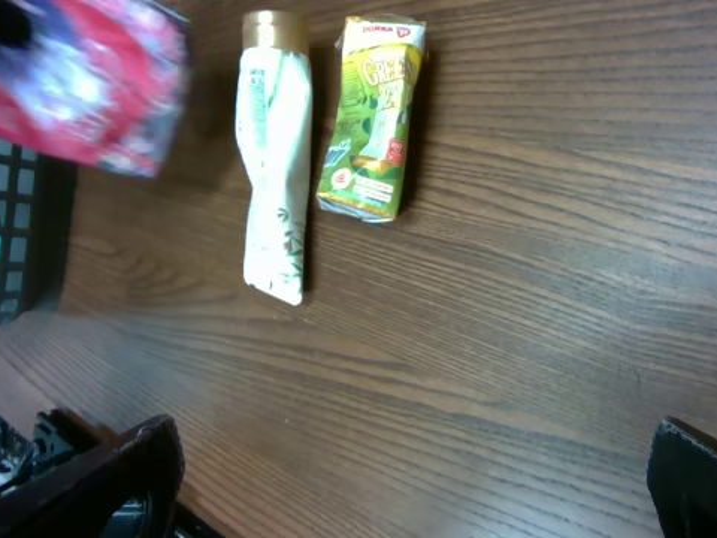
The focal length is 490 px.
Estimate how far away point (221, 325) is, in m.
0.434
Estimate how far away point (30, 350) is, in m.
0.590
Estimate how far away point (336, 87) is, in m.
0.387
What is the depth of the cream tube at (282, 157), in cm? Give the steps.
Physical size: about 4.9 cm
Endpoints: (242, 156), (308, 158)
Size in the image = sqrt((308 - 242)^2 + (158 - 156)^2) = 66 px
Distance = focal length * physical size / size in the image = 490 * 4.9 / 66 = 36.4 cm
